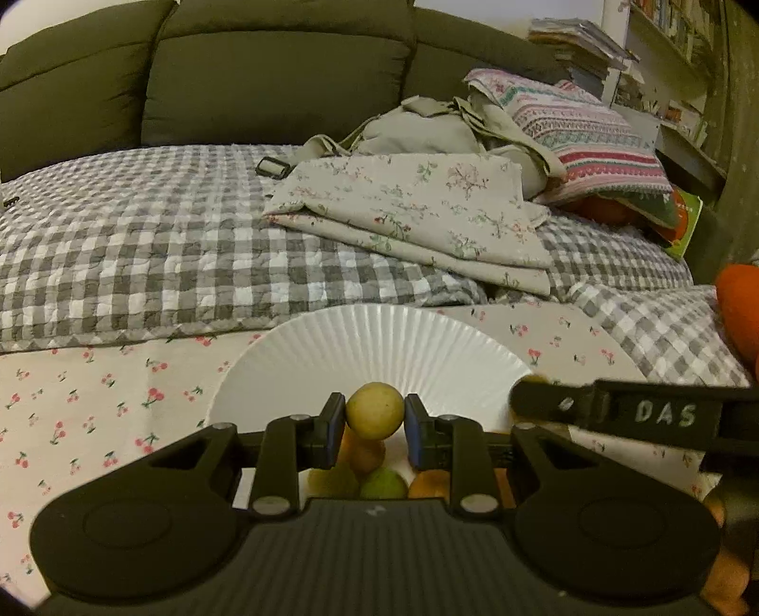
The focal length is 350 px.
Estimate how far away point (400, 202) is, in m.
0.40
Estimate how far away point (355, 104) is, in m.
0.63
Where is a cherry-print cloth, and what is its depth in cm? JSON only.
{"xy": [80, 413], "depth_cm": 18.2}
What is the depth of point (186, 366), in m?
0.24
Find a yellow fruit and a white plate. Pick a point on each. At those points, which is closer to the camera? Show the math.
Yellow fruit: pixel (375, 407), depth ≈ 14.1 cm
White plate: pixel (325, 351), depth ≈ 23.7 cm
Depths: 14.1 < 23.7
Closer: yellow fruit
